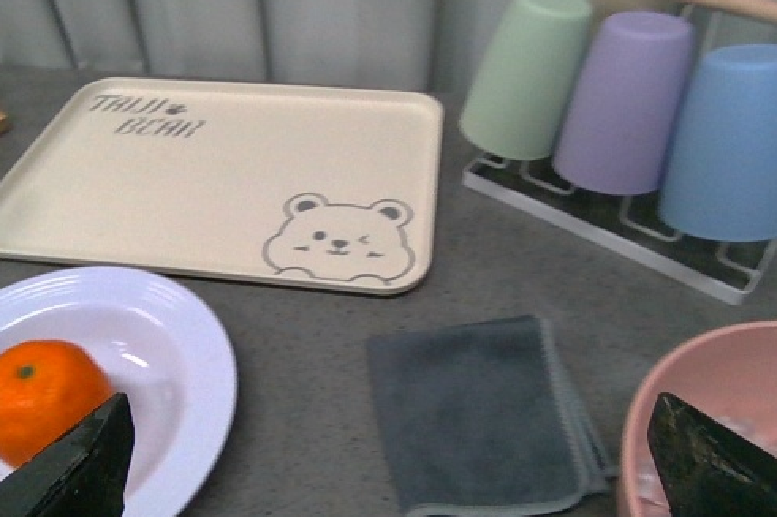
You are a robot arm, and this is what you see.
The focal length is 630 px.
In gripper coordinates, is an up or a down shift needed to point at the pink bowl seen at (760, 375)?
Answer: down
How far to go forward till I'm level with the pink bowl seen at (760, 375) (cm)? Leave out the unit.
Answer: 17.2
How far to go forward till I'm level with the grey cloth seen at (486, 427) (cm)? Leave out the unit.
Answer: 19.9
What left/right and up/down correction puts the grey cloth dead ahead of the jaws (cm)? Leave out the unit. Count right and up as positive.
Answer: [8.6, -19.8]
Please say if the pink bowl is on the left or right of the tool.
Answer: right
